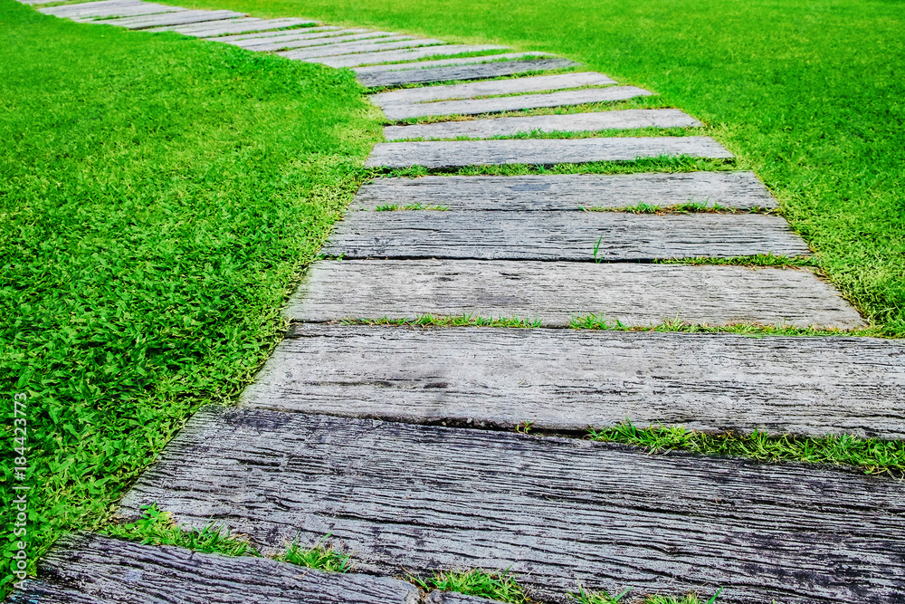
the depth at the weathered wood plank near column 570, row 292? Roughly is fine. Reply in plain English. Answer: 1.12 metres, roughly.
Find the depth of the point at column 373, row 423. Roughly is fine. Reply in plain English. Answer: I'd estimate 0.85 metres.
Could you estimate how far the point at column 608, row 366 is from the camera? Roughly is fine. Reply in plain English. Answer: Roughly 0.93 metres from the viewpoint.
